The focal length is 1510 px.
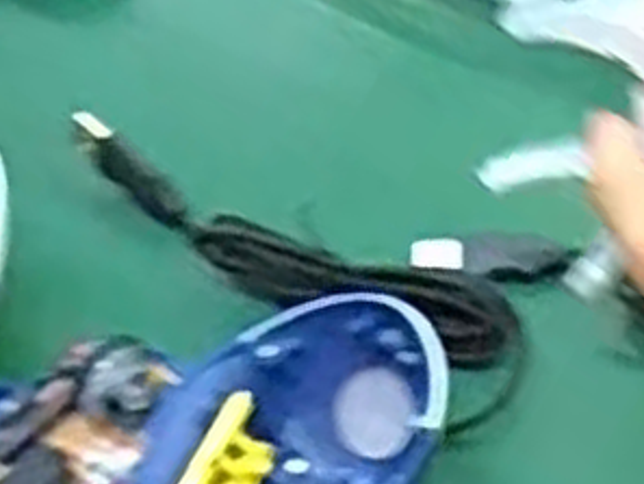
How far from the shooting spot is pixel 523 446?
0.456m

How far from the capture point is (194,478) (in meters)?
0.413

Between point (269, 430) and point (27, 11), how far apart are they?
22.0 centimetres

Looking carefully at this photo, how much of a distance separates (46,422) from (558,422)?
0.152 meters

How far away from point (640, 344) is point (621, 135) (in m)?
0.108

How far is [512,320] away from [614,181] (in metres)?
0.093

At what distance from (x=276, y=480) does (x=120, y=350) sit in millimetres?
61

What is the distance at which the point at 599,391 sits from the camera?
1.505 feet

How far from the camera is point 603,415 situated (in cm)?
45.5

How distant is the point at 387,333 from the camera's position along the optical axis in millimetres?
426

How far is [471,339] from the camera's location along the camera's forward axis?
1.455 feet

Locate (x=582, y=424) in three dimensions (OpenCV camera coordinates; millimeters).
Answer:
(79, 56, 456)

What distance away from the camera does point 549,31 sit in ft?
1.216

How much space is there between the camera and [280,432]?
0.434 metres

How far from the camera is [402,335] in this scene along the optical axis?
16.69 inches

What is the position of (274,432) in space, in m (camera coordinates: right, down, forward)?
(-0.013, 0.054, 0.434)

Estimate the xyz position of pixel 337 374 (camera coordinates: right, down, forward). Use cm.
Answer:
(0.4, 3.8, 43.3)
